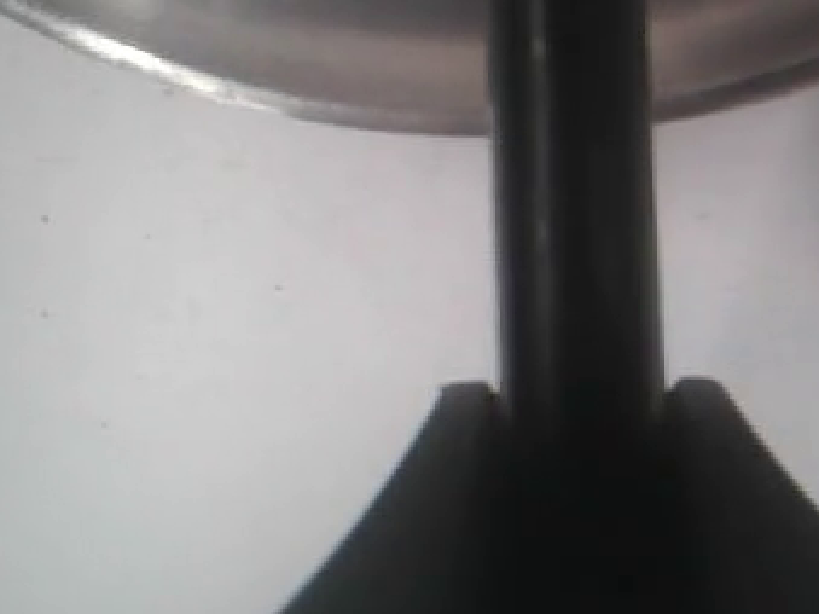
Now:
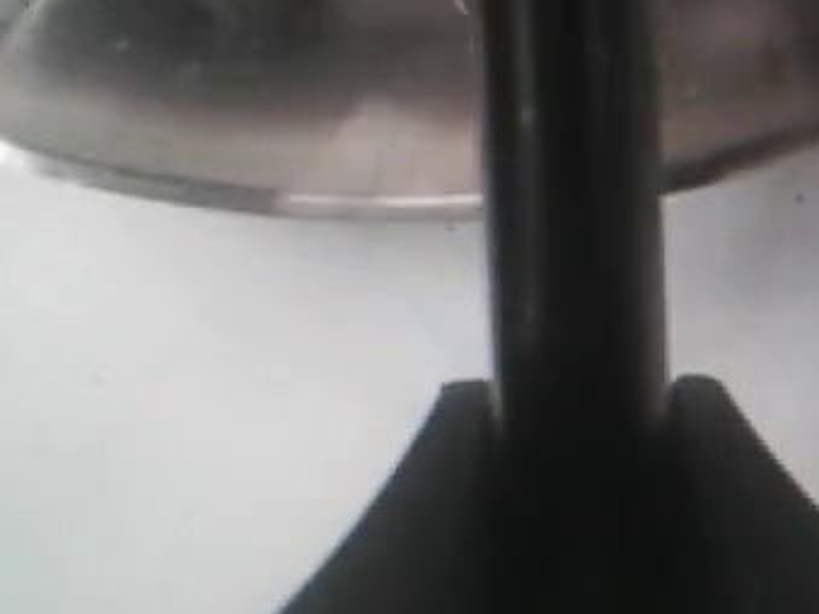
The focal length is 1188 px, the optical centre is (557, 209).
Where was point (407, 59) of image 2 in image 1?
hidden
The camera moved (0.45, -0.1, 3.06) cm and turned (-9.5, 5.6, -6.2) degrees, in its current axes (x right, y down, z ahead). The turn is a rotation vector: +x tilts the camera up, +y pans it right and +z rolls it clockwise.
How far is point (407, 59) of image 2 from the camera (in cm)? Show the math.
Same point in image 1: hidden, so can't triangulate
Estimated depth: about 13.9 cm
